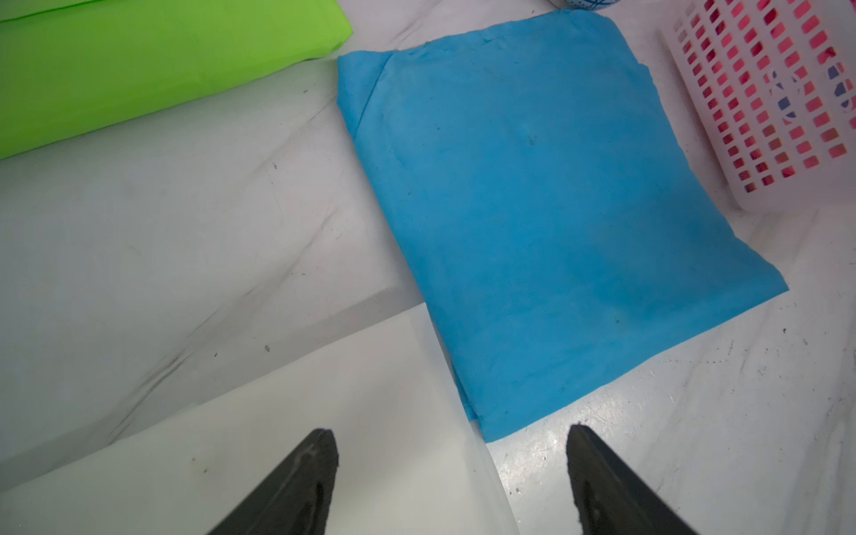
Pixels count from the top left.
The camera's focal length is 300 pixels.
I want to touch the white perforated basket @ <765, 58>. How should I move, in my own frame (cm)?
=> Right by 22.4 cm / up by 11.6 cm / forward by 18.0 cm.
how much sideways and how much vertical for the gripper to target the cloth @ <578, 259>
(Unit: cm)
=> Right by 8.7 cm / up by 0.8 cm.
In gripper-forward terms, how far away is the cloth @ <578, 259> from the tips (cm)?
=> About 10.7 cm.
